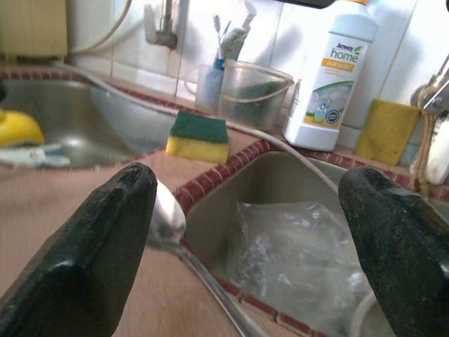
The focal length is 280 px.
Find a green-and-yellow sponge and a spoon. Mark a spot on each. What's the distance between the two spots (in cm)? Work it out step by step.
Green-and-yellow sponge: at (198, 137), depth: about 30.7 cm
Spoon: at (167, 226), depth: about 17.7 cm
Offset in the image plane: about 6.9 cm
Depth offset = 30.7 - 17.7 = 13.0 cm
Total distance = sqrt(offset in the image plane^2 + depth offset^2) = sqrt(6.9^2 + 13.0^2) = 14.7 cm
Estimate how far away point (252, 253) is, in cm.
35.8
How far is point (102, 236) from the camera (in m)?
0.061
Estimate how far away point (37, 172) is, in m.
0.226
